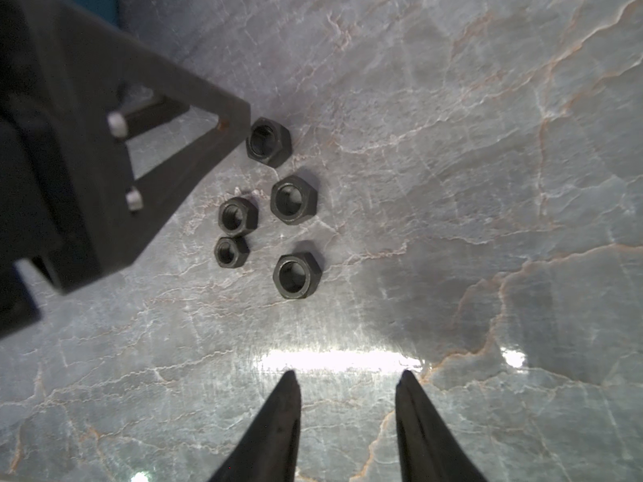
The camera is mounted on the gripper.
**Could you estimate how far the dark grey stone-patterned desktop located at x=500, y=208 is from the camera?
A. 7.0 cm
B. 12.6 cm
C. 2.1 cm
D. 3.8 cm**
B

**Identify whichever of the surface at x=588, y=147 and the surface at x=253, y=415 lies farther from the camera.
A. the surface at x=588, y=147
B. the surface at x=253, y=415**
B

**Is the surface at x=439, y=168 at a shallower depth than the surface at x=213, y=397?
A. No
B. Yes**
B

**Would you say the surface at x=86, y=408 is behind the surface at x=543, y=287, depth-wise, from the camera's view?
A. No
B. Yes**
B

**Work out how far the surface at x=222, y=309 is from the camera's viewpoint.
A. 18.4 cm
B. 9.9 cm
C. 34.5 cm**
A

